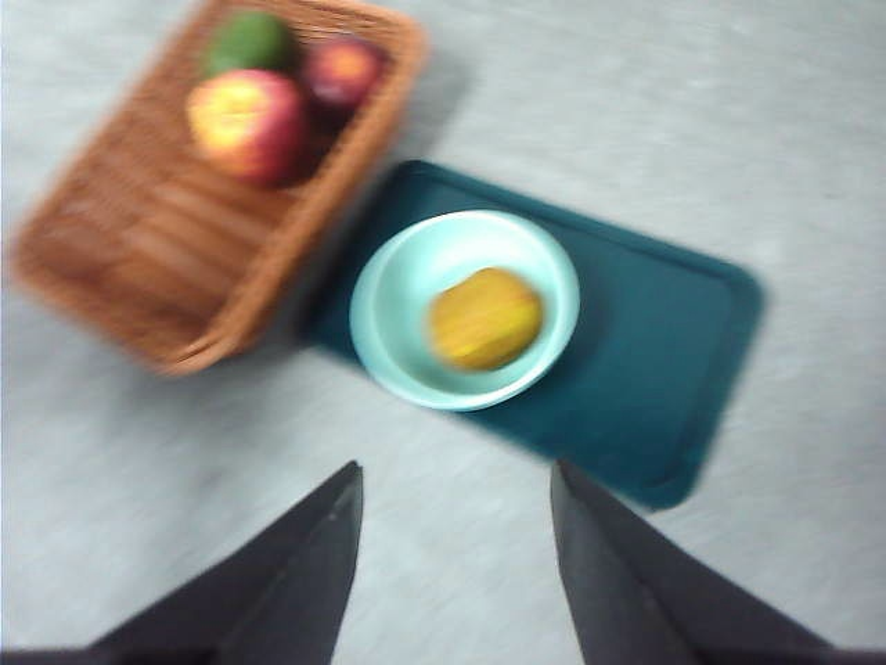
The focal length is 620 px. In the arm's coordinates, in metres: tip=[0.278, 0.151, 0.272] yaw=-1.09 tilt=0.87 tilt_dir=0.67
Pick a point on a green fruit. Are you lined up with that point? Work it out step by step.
Green fruit: at (249, 42)
Where the gripper would land, going straight down: (552, 593)
Error right in the image: about -0.180 m
Error up in the image: about 0.351 m
Image right, in the arm's axes = (cos(yaw), sin(yaw)) = (cos(-1.09), sin(-1.09)) = (0.462, -0.887)
Image up, in the arm's axes = (-sin(yaw), cos(yaw)) = (0.887, 0.462)
Move = error right * image right + error up * image up = -0.180 * (0.462, -0.887) + 0.351 * (0.887, 0.462) = (0.228, 0.322) m
Goal = tip + move = (0.278, 0.151) + (0.228, 0.322) = (0.506, 0.473) m
Distance to move = sqrt(0.228^2 + 0.322^2) = 0.395 m
Lined up (within 0.02 m)? 0.395 >= 0.02, so no
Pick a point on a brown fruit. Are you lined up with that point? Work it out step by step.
Brown fruit: at (485, 319)
Where the gripper would land, going straight down: (552, 593)
Error right in the image: about -0.024 m
Error up in the image: about 0.138 m
Image right, in the arm's axes = (cos(yaw), sin(yaw)) = (cos(-1.09), sin(-1.09)) = (0.462, -0.887)
Image up, in the arm's axes = (-sin(yaw), cos(yaw)) = (0.887, 0.462)
Move = error right * image right + error up * image up = -0.024 * (0.462, -0.887) + 0.138 * (0.887, 0.462) = (0.111, 0.085) m
Goal = tip + move = (0.278, 0.151) + (0.111, 0.085) = (0.389, 0.236) m
Distance to move = sqrt(0.111^2 + 0.085^2) = 0.140 m
Lined up (within 0.02 m)? 0.140 >= 0.02, so no
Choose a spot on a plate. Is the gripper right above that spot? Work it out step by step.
Plate: at (665, 360)
Where the gripper would land, going straight down: (552, 593)
Error right in the image: about 0.076 m
Error up in the image: about 0.126 m
Image right, in the arm's axes = (cos(yaw), sin(yaw)) = (cos(-1.09), sin(-1.09)) = (0.462, -0.887)
Image up, in the arm's axes = (-sin(yaw), cos(yaw)) = (0.887, 0.462)
Move = error right * image right + error up * image up = 0.076 * (0.462, -0.887) + 0.126 * (0.887, 0.462) = (0.147, -0.009) m
Goal = tip + move = (0.278, 0.151) + (0.147, -0.009) = (0.425, 0.142) m
Distance to move = sqrt(0.147^2 + (-0.009)^2) = 0.147 m
Lined up (within 0.02 m)? 0.147 >= 0.02, so no
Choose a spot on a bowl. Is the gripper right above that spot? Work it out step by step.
Bowl: at (402, 298)
Where the gripper would land, going straight down: (552, 593)
Error right in the image: about -0.077 m
Error up in the image: about 0.164 m
Image right, in the arm's axes = (cos(yaw), sin(yaw)) = (cos(-1.09), sin(-1.09)) = (0.462, -0.887)
Image up, in the arm's axes = (-sin(yaw), cos(yaw)) = (0.887, 0.462)
Move = error right * image right + error up * image up = -0.077 * (0.462, -0.887) + 0.164 * (0.887, 0.462) = (0.110, 0.144) m
Goal = tip + move = (0.278, 0.151) + (0.110, 0.144) = (0.388, 0.295) m
Distance to move = sqrt(0.110^2 + 0.144^2) = 0.181 m
Lined up (within 0.02 m)? 0.181 >= 0.02, so no
